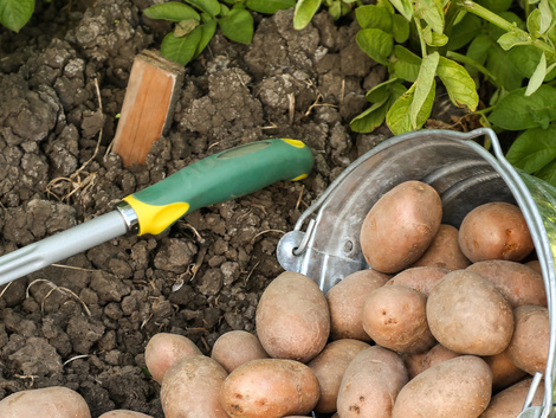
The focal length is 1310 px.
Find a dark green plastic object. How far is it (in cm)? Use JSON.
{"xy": [218, 180], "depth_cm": 92.2}
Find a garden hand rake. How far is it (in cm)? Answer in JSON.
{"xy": [78, 238], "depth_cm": 90.0}
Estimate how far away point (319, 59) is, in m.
0.98
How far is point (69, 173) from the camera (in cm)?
97.7
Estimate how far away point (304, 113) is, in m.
0.98
